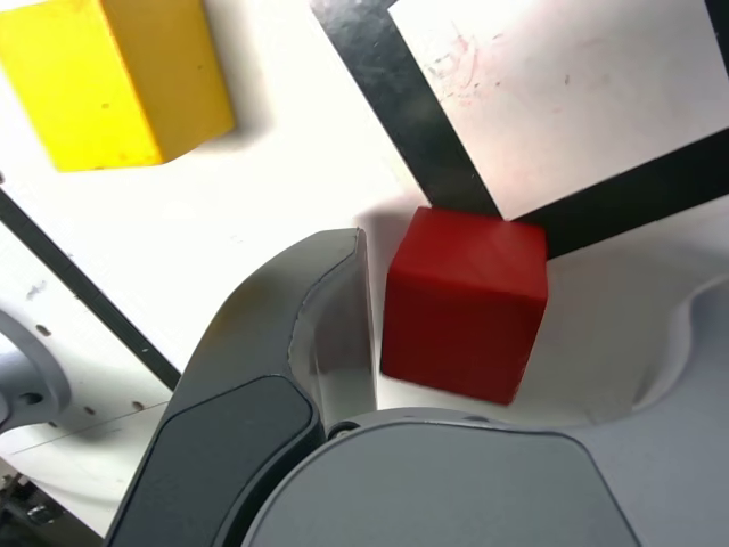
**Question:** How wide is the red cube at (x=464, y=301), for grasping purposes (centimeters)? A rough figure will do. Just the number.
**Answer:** 4

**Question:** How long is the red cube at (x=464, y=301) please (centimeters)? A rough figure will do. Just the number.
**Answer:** 5

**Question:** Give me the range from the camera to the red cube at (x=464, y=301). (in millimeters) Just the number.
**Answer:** 107

